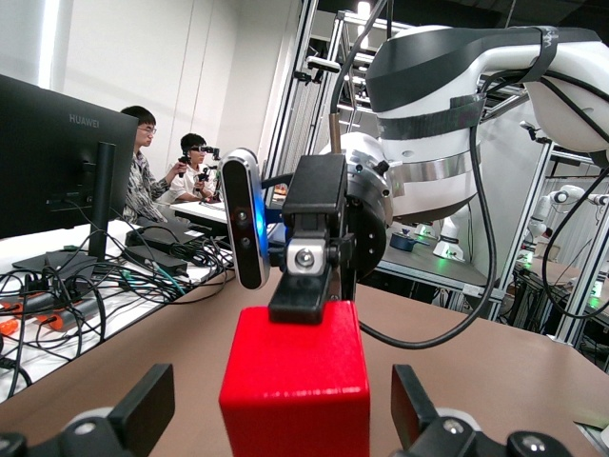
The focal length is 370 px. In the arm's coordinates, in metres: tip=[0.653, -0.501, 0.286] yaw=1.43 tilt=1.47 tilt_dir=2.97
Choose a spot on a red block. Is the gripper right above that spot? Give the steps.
Red block: pixel (295, 394)
Spot straight below the gripper: (284, 372)
Offset right in the image ~ 0.006 m
Offset up in the image ~ -0.010 m
Image right, in the arm's axes = (cos(yaw), sin(yaw)) = (cos(1.43), sin(1.43)) = (0.140, 0.990)
Image up, in the arm's axes = (-sin(yaw), cos(yaw)) = (-0.990, 0.140)
Move = offset right * image right + offset up * image up = 0.006 * (0.140, 0.990) + (-0.010) * (-0.990, 0.140) = (0.011, 0.005) m
Goal = tip + move = (0.653, -0.501) + (0.011, 0.005) = (0.664, -0.496) m
Length of the move = sqrt(0.011**2 + 0.005**2) = 0.012 m
Lined up (within 0.02 m)? 0.012 < 0.02, so yes
